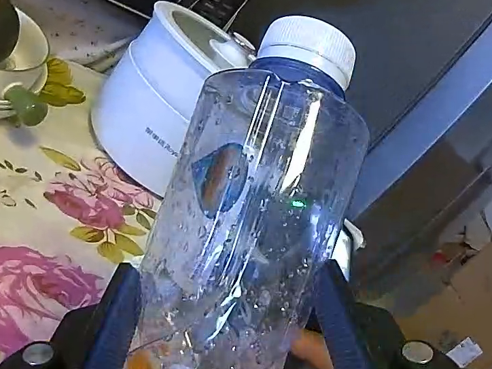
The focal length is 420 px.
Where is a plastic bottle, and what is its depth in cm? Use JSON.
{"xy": [249, 218], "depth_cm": 11.5}
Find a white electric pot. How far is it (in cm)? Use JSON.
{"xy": [143, 108], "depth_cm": 45.8}
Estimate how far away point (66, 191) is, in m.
0.42
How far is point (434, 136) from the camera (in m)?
0.57
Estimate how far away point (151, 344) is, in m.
0.11
